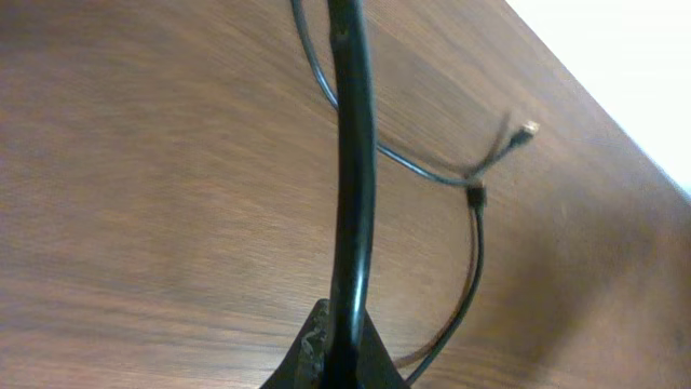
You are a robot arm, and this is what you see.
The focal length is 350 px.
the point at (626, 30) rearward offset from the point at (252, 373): 191 mm
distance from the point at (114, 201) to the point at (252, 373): 127 mm
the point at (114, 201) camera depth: 183 mm
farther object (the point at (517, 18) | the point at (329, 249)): the point at (517, 18)
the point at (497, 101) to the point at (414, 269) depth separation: 89 mm
